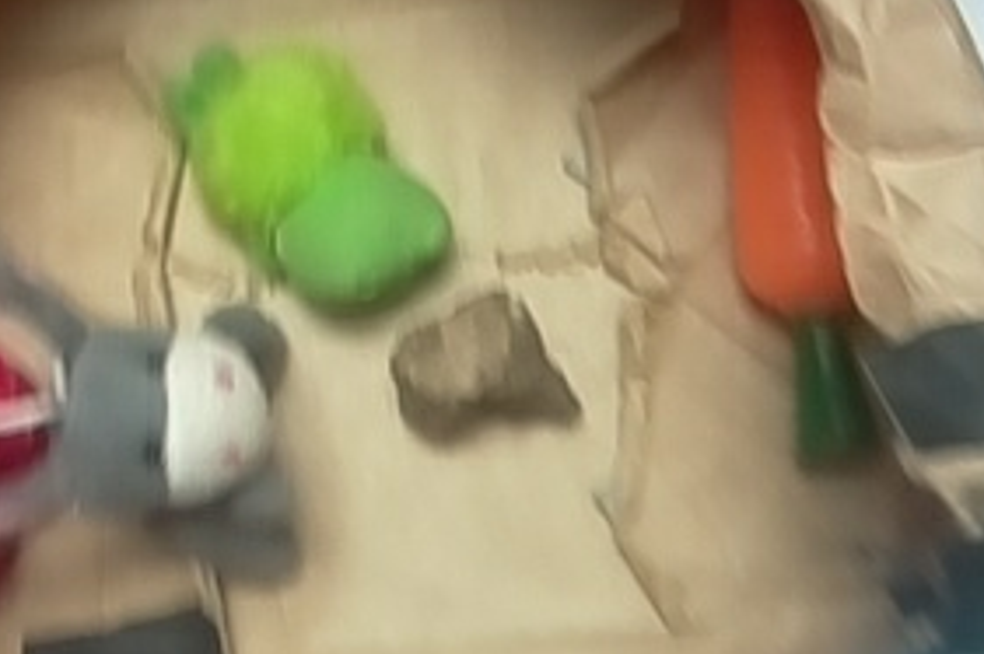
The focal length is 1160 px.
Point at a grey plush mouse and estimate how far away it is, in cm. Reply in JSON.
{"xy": [162, 442], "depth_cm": 21.9}
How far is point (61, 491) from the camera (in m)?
0.22
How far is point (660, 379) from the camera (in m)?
0.26
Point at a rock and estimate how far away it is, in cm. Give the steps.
Location: (474, 368)
Opposite edges: (406, 421), (545, 347)
Apparent size = sqrt((545 - 406)**2 + (421 - 347)**2) = 157 px
Actual size ~ 3.6 cm
Distance from the camera = focal length * actual size / apparent size = 1160 * 3.6 / 157 = 26.6 cm
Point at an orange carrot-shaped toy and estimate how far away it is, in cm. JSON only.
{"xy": [786, 204], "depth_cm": 24.4}
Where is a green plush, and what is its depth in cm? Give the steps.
Location: (278, 127)
Opposite edges: (223, 226), (380, 120)
Apparent size = sqrt((380 - 223)**2 + (226 - 120)**2) = 189 px
Actual size ~ 4.4 cm
Distance from the camera = focal length * actual size / apparent size = 1160 * 4.4 / 189 = 27.0 cm
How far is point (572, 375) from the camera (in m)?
0.27
